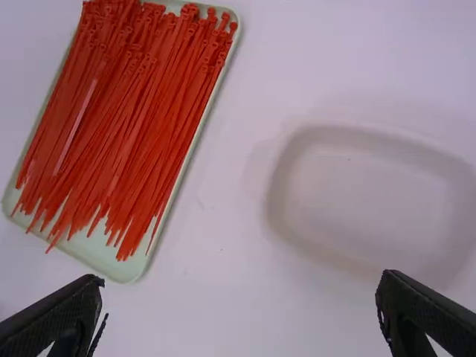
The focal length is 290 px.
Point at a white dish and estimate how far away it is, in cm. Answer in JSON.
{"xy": [372, 197], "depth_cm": 29.8}
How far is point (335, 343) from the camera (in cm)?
28.6
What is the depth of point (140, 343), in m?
0.341
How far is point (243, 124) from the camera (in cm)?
35.2
